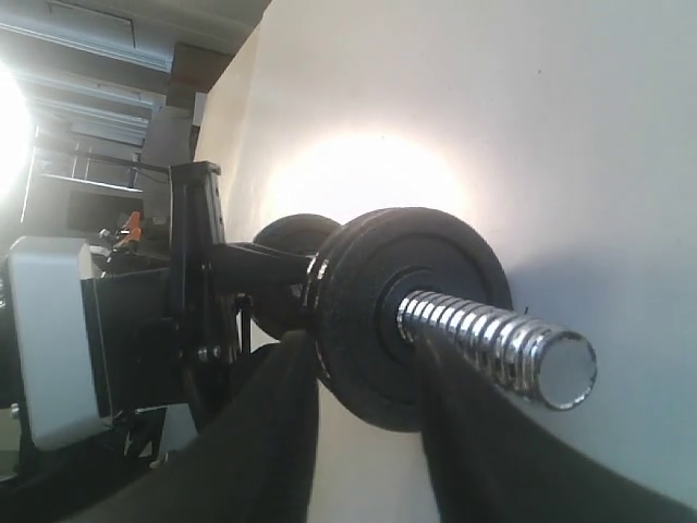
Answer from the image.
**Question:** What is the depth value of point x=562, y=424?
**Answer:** 21 centimeters.

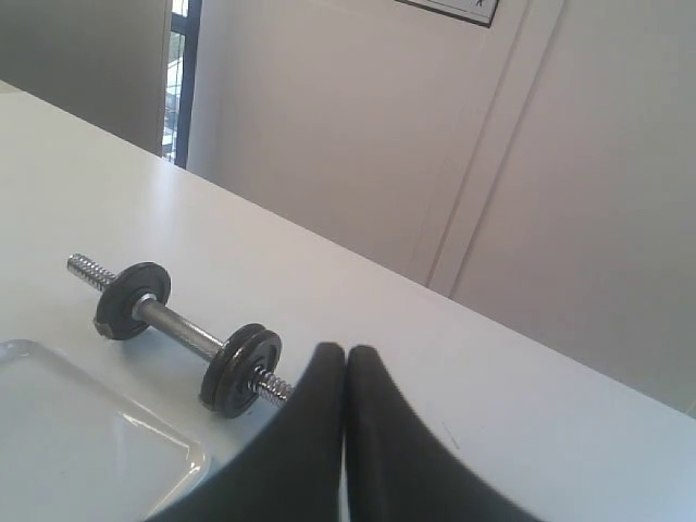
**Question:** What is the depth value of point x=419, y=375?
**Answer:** 66 centimeters.

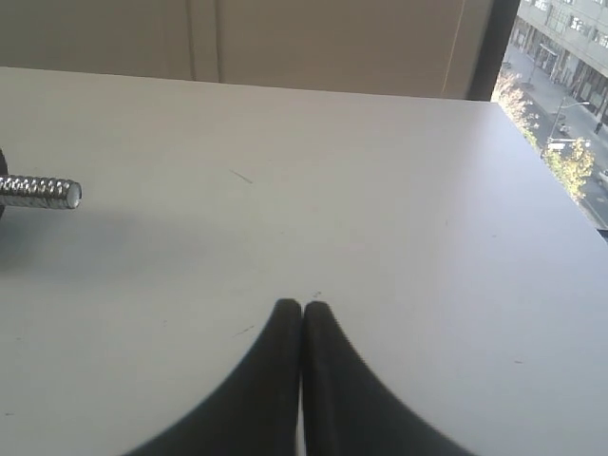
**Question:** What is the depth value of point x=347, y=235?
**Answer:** 41 centimeters.

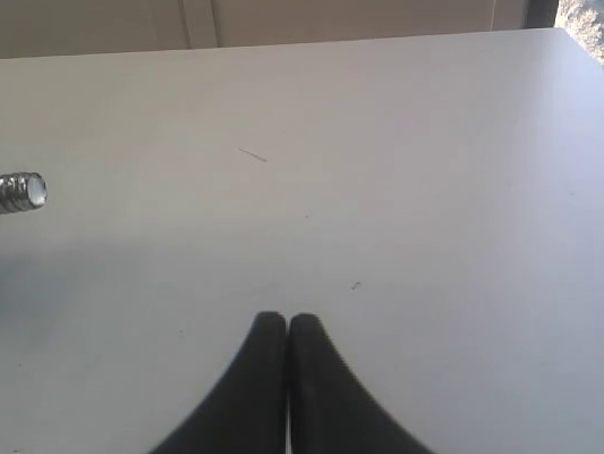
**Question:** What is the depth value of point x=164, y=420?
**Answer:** 29 centimeters.

